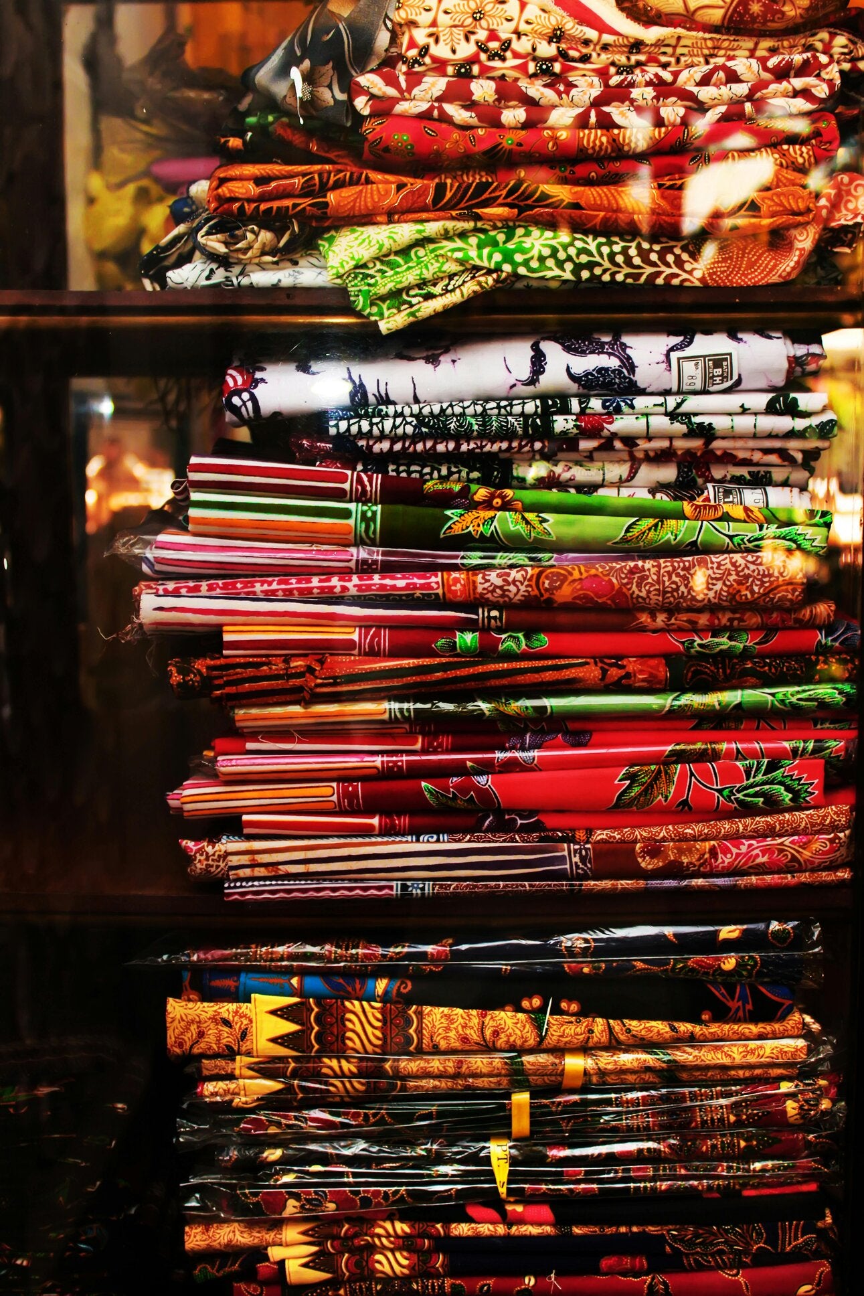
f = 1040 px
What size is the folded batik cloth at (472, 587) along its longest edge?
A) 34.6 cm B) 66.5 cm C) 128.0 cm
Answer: A
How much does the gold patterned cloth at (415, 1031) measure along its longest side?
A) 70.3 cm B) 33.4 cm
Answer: B
